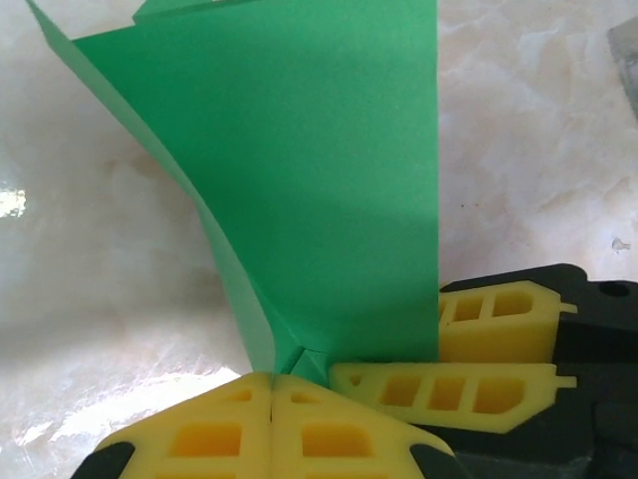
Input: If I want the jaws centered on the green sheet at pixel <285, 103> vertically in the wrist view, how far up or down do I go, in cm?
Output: 5.8 cm up in the tool frame.
